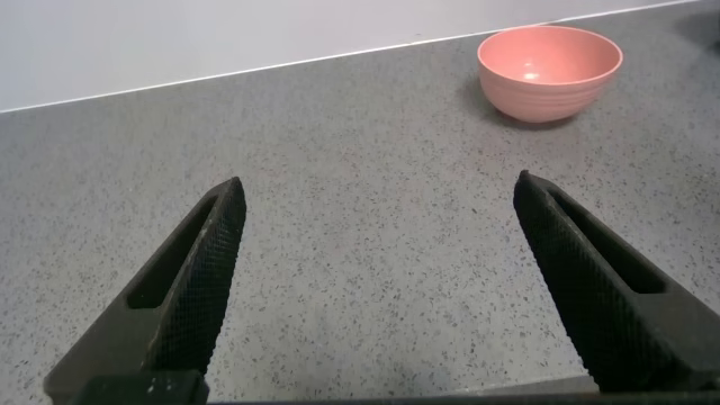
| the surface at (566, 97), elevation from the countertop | 53 millimeters. |
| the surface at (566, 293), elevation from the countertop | 175 millimeters. |
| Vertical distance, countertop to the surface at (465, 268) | 0 millimeters. |
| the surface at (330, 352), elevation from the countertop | 0 millimeters. |
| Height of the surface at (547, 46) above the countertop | 54 millimeters. |
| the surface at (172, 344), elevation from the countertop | 197 millimeters. |
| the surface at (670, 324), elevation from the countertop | 193 millimeters. |
